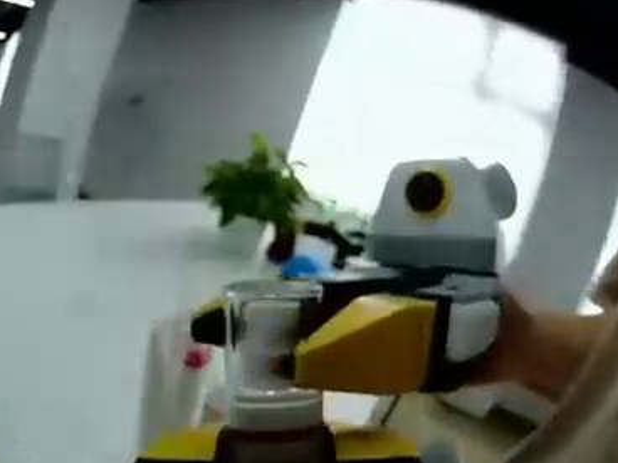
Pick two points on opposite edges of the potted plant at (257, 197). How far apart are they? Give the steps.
True size ≈ 27.8 cm
Endpoints: (237, 161), (280, 237)
Apparent size = sqrt((280 - 237)^2 + (237 - 161)^2) = 87 px
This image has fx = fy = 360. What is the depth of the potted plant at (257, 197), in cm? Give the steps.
Depth = focal length * true size / apparent size = 360 * 27.8 / 87 = 115.0 cm
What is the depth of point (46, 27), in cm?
170.7
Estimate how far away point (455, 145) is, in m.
1.918
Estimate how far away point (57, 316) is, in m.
0.533
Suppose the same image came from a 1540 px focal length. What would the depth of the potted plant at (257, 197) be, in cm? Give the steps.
Depth = focal length * true size / apparent size = 1540 * 27.8 / 87 = 492.1 cm
